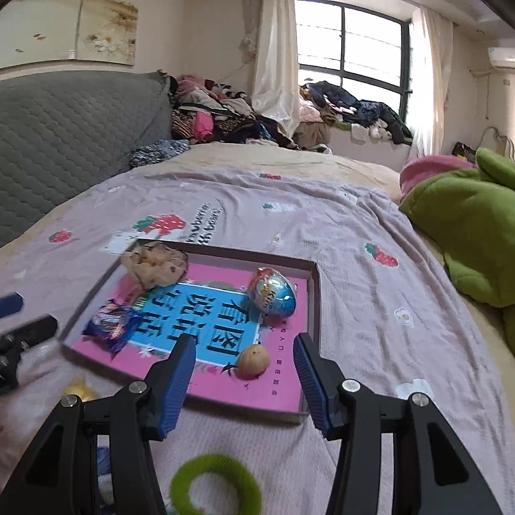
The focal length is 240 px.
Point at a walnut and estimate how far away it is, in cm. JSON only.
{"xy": [254, 359], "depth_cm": 23.3}
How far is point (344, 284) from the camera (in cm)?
35.8
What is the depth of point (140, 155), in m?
1.034
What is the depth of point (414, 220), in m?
0.522
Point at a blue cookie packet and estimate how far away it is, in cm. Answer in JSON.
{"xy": [112, 322], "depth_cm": 25.9}
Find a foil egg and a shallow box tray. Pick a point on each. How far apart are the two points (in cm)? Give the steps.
Foil egg: pixel (273, 291), depth: about 28.0 cm
Shallow box tray: pixel (310, 317), depth: about 30.4 cm
Offset across the image: about 6.2 cm
Depth offset = 30.4 - 28.0 = 2.4 cm
Total distance = sqrt(offset across the image^2 + depth offset^2) = sqrt(6.2^2 + 2.4^2) = 6.6 cm
